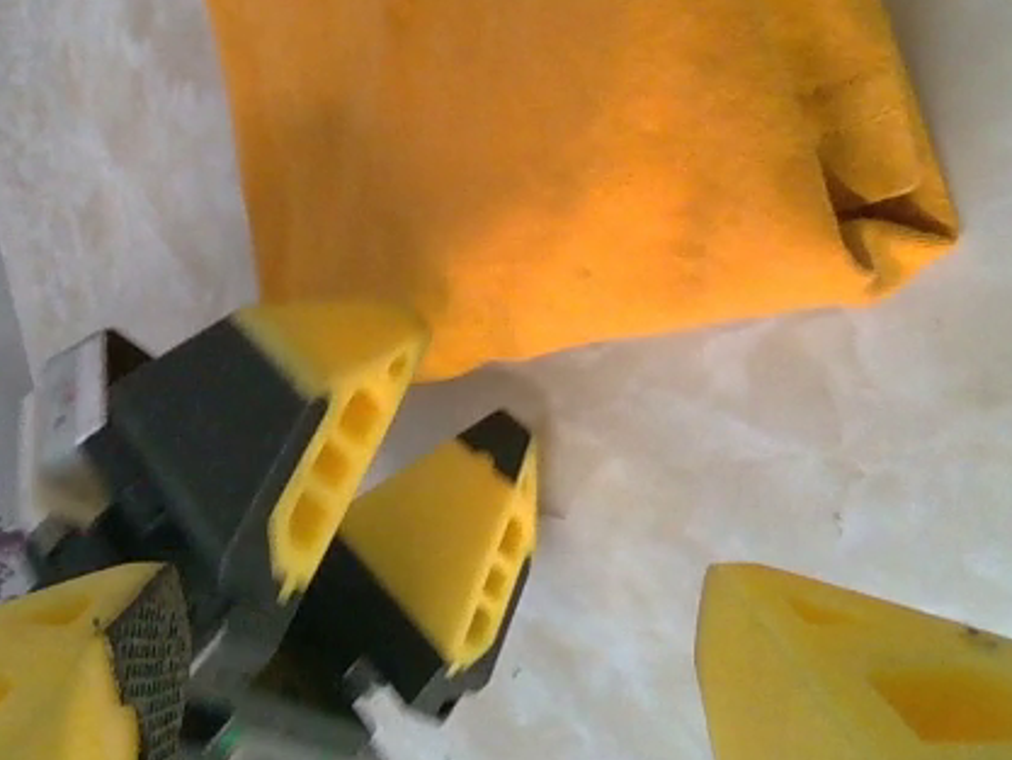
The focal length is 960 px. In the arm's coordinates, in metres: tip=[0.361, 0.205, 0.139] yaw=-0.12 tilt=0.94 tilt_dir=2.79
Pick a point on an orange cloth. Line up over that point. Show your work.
Orange cloth: at (566, 71)
Spot straight below the gripper: (1003, 339)
Offset right in the image ~ -0.073 m
Offset up in the image ~ 0.044 m
Image right, in the arm's axes = (cos(yaw), sin(yaw)) = (cos(-0.12), sin(-0.12)) = (0.993, -0.120)
Image up, in the arm's axes = (-sin(yaw), cos(yaw)) = (0.120, 0.993)
Move = offset right * image right + offset up * image up = -0.073 * (0.993, -0.120) + 0.044 * (0.120, 0.993) = (-0.067, 0.052) m
Goal = tip + move = (0.361, 0.205) + (-0.067, 0.052) = (0.294, 0.257) m
Length of the move = sqrt((-0.067)**2 + 0.052**2) = 0.085 m
Already lined up (within 0.02 m)? 0.085 >= 0.02, so no
